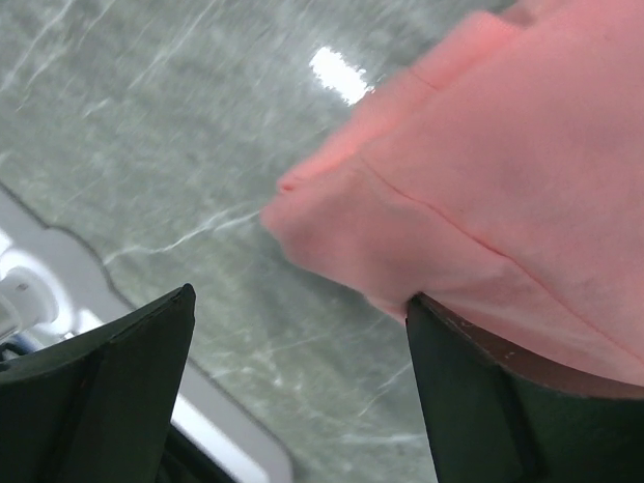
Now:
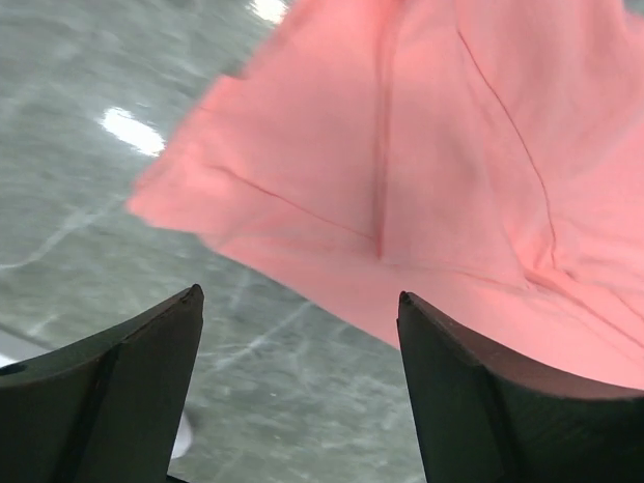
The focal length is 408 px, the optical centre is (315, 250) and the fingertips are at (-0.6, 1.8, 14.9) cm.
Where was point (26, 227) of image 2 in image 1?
[163, 213]
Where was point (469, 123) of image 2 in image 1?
out of view
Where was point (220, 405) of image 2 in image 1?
[335, 475]
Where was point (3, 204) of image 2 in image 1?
[143, 181]
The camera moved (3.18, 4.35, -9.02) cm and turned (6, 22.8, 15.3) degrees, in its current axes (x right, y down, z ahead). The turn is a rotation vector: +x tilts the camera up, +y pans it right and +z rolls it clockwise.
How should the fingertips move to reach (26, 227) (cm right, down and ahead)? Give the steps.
In image 1: (163, 213)
Lens distortion: small
Corrected for the turn = (163, 213) rotated by (-6, -22.8, -15.3) degrees = (-67, 331)
Disparity in y = 331 − 227 = 104 px
Pixels from centre = 331 − 250 = 81 px
Depth = (focal length × move down − pixels from centre × move ahead) ÷ disparity = (408 × 4.35 − 81 × (-9.02)) ÷ 104 = (1774.8 − (-730.62)) ÷ 104 = 2505.42 ÷ 104 = 24.1 cm
Right of the camera ≈ -17.4 cm
Down from the camera ≈ -1.4 cm
Offset = (right, down, depth) − fingertips = (-17.4, -1.4, 24.1) − (-0.6, 1.8, 14.9) = (-16.8, -3.2, 9.2) cm
Between the fingers? no
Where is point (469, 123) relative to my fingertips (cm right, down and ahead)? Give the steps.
In image 1: out of view, so can't triangulate
Estimated depth ≈ 23.1 cm
Right of the camera = (x − centre x) × depth ÷ focal length = (469 − 315) × 23.1 ÷ 408 = 8.7 cm
Down from the camera = (y − centre y) × depth ÷ focal length = (123 − 250) × 23.1 ÷ 408 = -7.2 cm
Offset = (right, down, depth) − fingertips = (8.7, -7.2, 23.1) − (-0.6, 1.8, 14.9) = (9.3, -9.0, 8.2) cm
Between the fingers? no
